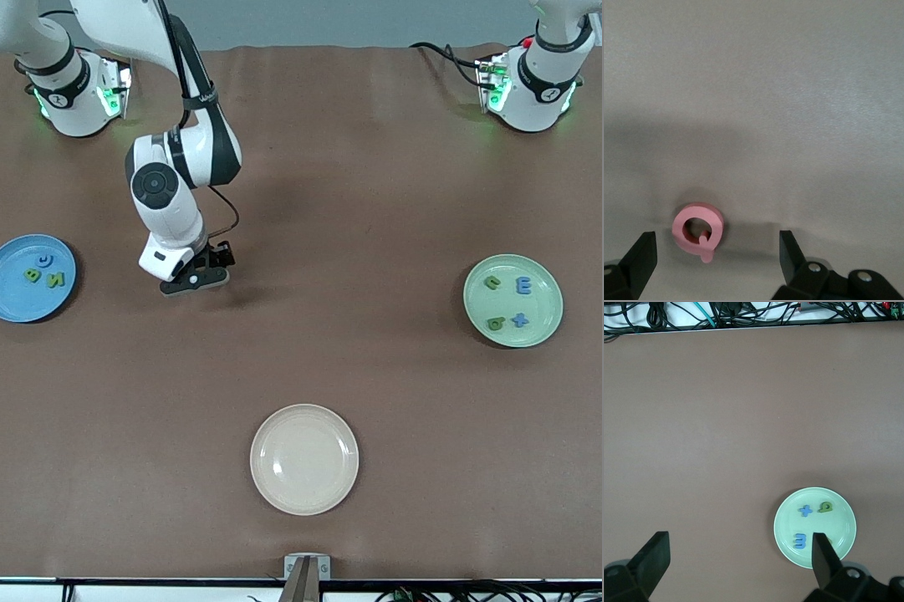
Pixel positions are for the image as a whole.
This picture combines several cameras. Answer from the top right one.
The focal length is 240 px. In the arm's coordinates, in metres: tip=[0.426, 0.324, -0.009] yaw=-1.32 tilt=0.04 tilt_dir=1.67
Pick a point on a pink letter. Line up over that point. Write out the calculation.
Pink letter: at (698, 230)
Going straight down, the gripper lands at: (717, 238)
Gap right in the picture ~ -0.012 m
Gap up in the picture ~ 0.006 m
Picture right, in the arm's axes = (cos(yaw), sin(yaw)) = (cos(-1.32), sin(-1.32)) = (0.248, -0.969)
Picture up, in the arm's axes = (-sin(yaw), cos(yaw)) = (0.969, 0.248)
Move = gap right * picture right + gap up * picture up = -0.012 * (0.248, -0.969) + 0.006 * (0.969, 0.248) = (0.003, 0.013) m
New position = tip + move = (0.426, 0.324) + (0.003, 0.013) = (0.429, 0.337) m
Distance to move = sqrt(0.003**2 + 0.013**2) = 0.013 m
Lined up to begin with (within 0.02 m)? 0.013 < 0.02, so yes
